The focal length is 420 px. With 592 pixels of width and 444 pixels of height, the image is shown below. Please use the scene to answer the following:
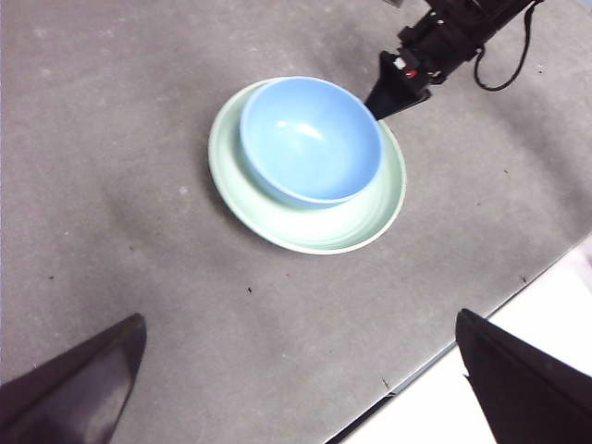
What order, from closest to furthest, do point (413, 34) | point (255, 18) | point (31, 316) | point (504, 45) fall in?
point (31, 316) → point (413, 34) → point (255, 18) → point (504, 45)

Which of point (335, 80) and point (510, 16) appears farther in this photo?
point (335, 80)

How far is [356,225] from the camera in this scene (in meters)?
0.45

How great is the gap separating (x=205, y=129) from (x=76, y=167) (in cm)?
14.6

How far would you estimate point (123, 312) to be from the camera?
0.38m

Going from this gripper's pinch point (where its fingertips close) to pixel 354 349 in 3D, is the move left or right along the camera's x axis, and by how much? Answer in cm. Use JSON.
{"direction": "right", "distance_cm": 4.9}

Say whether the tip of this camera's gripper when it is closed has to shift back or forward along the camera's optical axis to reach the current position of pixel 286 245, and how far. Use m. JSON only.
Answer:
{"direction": "forward", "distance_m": 0.281}

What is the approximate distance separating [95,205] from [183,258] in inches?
4.20

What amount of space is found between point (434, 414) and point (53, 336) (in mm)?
347

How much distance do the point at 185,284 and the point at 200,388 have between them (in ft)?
0.32

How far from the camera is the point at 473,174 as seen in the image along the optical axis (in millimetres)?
557

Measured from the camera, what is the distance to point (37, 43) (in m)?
0.52

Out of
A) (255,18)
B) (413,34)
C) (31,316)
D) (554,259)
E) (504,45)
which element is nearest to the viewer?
(31,316)

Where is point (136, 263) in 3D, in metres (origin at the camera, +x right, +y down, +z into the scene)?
(-0.161, 0.040, 0.407)

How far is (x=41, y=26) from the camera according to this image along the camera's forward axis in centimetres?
53.7

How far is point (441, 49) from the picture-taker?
1.355 ft

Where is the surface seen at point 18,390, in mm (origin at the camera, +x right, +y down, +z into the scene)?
(-55, 33, 81)

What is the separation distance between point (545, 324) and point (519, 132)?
29.1 cm

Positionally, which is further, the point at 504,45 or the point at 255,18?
the point at 504,45

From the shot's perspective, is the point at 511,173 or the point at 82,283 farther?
the point at 511,173

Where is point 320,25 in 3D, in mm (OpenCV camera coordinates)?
(27, -305, 652)

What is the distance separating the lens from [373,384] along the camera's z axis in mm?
394

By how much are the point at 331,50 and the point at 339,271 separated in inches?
14.11

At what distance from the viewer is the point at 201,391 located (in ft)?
1.19

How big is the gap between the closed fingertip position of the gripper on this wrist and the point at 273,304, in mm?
295

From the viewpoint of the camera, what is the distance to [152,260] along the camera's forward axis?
0.41 m

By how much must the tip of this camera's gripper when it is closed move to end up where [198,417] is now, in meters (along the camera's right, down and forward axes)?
(-0.088, 0.134, 0.229)
